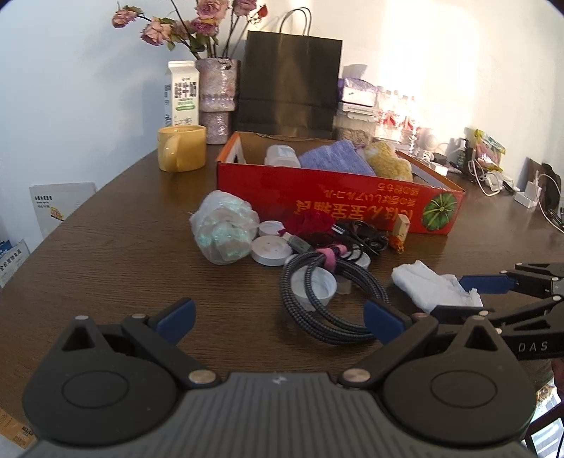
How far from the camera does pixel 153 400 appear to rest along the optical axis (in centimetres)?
4.5

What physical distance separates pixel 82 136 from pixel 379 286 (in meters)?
1.03

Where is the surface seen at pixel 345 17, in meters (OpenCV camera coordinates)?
(0.203, -0.672, 0.584)

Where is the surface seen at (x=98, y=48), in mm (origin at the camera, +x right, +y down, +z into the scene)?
(-616, -634, 556)

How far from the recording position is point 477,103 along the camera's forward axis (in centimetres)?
71.2

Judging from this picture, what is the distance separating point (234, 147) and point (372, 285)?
295 millimetres

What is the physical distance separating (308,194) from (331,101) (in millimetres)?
470

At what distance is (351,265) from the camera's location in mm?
225

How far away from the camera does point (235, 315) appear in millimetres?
189

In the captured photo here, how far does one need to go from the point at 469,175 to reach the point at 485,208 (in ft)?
1.17

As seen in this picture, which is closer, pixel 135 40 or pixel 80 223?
pixel 80 223

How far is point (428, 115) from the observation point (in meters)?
0.75

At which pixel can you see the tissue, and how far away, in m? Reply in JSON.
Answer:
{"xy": [427, 285], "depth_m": 0.208}

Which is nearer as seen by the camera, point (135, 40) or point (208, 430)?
point (208, 430)

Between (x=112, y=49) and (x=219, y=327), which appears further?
(x=112, y=49)

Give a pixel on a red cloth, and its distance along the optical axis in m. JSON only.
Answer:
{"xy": [310, 223], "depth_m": 0.253}

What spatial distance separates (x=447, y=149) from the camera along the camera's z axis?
81.5 centimetres

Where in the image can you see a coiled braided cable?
(331, 310)

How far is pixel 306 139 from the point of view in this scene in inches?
18.63

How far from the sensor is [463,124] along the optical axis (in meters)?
0.76

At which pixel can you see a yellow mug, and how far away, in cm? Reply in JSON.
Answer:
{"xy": [182, 148], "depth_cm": 42.9}
